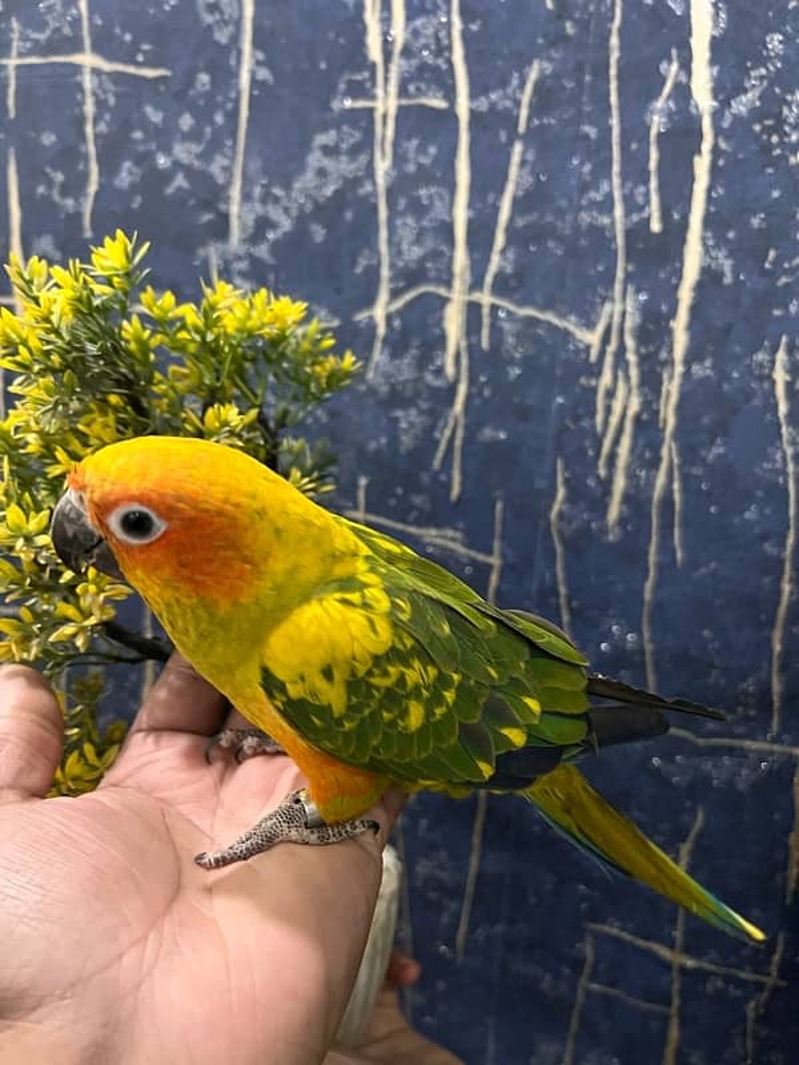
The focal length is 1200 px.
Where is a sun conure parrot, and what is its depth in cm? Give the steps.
Pixel: (361, 655)
Edges: (73, 479), (761, 932)
Apparent size = √((761 - 73)² + (932 - 479)²) = 824 px
True size ≈ 24.5 cm
Depth = focal length × true size / apparent size = 1200 × 24.5 / 824 = 35.7 cm
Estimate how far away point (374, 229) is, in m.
0.456
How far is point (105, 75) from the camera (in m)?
0.451
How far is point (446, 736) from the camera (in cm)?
36.3
